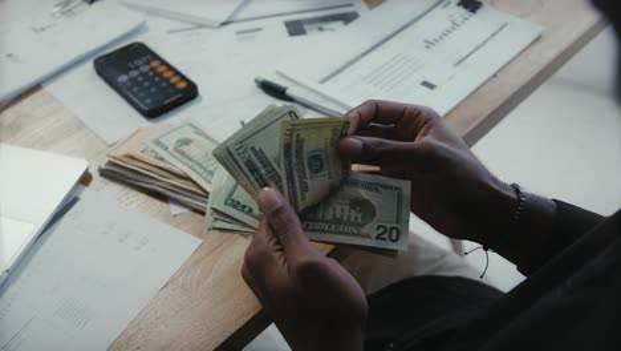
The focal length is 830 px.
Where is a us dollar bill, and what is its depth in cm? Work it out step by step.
Position in the image: (337, 212)
Edge pixels: (215, 212), (409, 214)
Size in pixels = sqrt((409 - 215)**2 + (214 - 212)**2) = 194 px
Actual size ~ 14.9 cm
Distance = focal length * actual size / size in pixels = 830 * 14.9 / 194 = 63.7 cm
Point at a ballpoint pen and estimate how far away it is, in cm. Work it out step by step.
Position in the image: (291, 96)
Edge pixels: (255, 81), (341, 115)
Size in pixels = sqrt((341 - 255)**2 + (115 - 81)**2) = 92 px
Actual size ~ 8.3 cm
Distance = focal length * actual size / size in pixels = 830 * 8.3 / 92 = 74.9 cm
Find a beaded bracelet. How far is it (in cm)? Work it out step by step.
Position in the image: (510, 232)
Edge pixels: (481, 277), (524, 194)
Size in pixels = sqrt((524 - 481)**2 + (277 - 194)**2) = 93 px
Actual size ~ 7.5 cm
Distance = focal length * actual size / size in pixels = 830 * 7.5 / 93 = 66.9 cm
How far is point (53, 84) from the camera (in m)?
0.76
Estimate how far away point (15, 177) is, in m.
0.67
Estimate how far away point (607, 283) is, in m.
0.49
